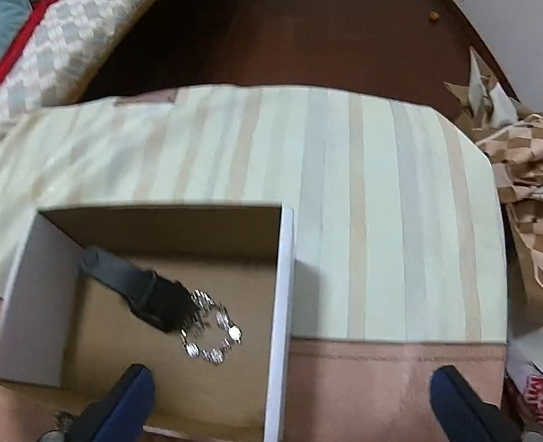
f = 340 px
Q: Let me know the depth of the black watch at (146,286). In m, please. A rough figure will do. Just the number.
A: 0.19
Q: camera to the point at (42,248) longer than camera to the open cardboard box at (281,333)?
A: yes
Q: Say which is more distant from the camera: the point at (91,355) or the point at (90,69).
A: point at (90,69)
